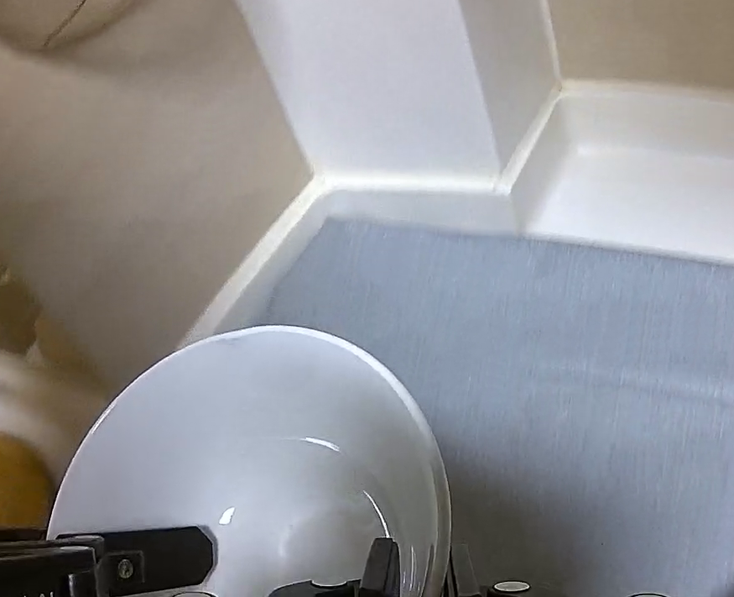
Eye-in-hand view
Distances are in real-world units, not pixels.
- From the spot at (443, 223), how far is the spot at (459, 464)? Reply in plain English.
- ~182 millimetres
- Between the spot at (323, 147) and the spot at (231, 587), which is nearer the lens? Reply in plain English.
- The closer one is the spot at (231, 587).
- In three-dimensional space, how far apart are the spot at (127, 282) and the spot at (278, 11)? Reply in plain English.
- Around 186 millimetres, point to point.
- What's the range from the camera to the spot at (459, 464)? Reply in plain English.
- Around 300 millimetres.
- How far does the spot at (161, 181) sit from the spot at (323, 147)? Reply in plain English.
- 126 millimetres
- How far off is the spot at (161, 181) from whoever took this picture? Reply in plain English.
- 356 millimetres or so.
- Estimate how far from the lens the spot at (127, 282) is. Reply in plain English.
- 345 millimetres or so.
